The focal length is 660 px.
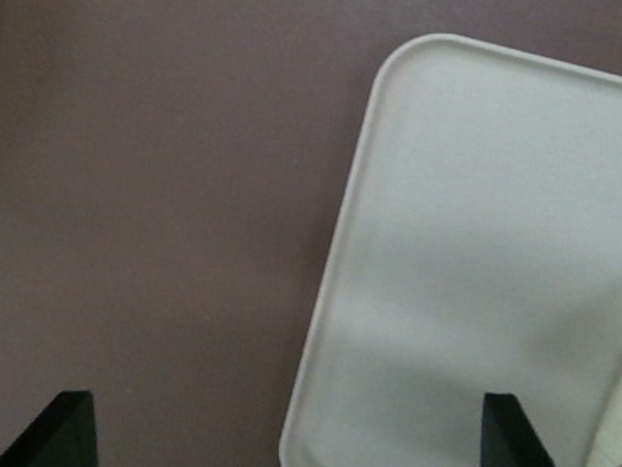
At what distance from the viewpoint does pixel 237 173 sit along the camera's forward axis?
358mm

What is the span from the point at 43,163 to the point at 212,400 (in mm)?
168

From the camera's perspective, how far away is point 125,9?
13.93 inches

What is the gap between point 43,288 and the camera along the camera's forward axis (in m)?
0.40

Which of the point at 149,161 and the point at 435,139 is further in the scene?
the point at 149,161

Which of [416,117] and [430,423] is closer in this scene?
[416,117]

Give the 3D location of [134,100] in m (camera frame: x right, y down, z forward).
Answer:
(-0.097, -0.074, 0.363)

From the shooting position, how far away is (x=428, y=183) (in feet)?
1.09

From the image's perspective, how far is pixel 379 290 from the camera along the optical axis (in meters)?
0.35

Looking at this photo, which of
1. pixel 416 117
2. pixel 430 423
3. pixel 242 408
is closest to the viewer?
pixel 416 117

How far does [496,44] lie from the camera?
0.32m

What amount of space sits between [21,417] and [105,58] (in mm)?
227

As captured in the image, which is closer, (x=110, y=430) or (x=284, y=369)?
(x=284, y=369)

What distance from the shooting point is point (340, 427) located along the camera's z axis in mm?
371

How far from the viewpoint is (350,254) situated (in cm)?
35.0

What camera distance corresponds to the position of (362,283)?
1.154 ft

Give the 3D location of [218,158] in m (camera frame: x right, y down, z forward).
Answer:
(-0.050, -0.041, 0.359)

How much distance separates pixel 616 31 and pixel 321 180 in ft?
0.53

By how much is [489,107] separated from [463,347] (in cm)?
12.6

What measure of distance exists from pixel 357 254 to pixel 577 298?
11.4cm

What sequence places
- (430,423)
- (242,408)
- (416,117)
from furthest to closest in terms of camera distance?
1. (242,408)
2. (430,423)
3. (416,117)

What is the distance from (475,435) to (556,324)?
7.5 cm

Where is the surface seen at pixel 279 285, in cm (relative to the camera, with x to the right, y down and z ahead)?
(-1.7, 2.8, 36.5)
